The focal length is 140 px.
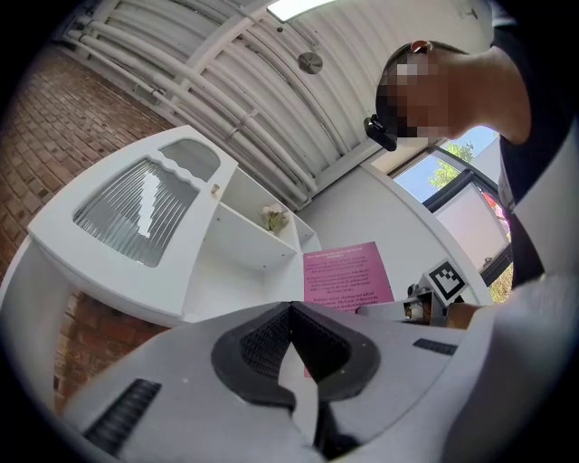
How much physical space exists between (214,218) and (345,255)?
1.342 ft

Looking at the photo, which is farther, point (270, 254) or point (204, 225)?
point (270, 254)

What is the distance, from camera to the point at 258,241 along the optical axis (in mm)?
537

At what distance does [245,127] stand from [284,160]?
480 mm

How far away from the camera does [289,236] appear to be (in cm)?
72.9

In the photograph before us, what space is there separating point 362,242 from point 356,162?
1.107 m

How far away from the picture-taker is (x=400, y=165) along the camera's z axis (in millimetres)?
1446

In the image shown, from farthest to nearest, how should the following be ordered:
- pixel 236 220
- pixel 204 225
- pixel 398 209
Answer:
pixel 398 209 > pixel 236 220 > pixel 204 225

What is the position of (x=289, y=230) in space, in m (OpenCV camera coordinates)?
(-0.003, -0.003, 0.757)

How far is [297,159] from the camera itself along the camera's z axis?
1667mm

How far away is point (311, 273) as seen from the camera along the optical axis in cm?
28.9

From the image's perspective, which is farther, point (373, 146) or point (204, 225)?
point (373, 146)

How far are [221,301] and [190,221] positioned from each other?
0.345m

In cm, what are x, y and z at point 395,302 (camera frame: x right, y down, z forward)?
(16.2, 11.1, 16.5)

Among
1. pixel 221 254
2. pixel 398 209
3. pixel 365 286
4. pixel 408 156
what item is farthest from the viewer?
pixel 408 156

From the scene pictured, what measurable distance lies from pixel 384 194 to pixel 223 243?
1.438 m

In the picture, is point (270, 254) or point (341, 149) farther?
point (341, 149)

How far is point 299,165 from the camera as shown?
1727 mm

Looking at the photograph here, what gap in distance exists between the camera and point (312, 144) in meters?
1.559

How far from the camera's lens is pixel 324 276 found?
0.274 metres

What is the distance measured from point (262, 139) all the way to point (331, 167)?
3.426ft

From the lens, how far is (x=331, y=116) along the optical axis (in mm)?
1314

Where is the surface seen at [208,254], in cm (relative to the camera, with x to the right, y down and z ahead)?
(-34.2, 10.0, 51.7)
